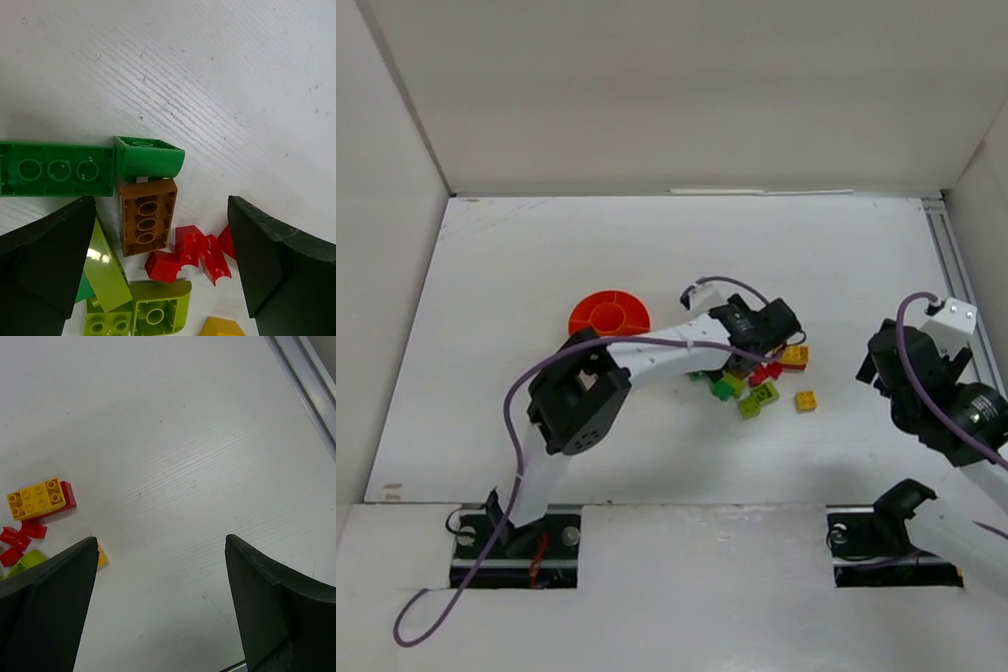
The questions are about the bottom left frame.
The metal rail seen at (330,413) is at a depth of 0.361 m.
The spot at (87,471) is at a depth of 0.357 m.
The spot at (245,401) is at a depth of 0.360 m.
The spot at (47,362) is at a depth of 0.380 m.
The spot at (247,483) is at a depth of 0.345 m.
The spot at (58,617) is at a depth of 0.098 m.
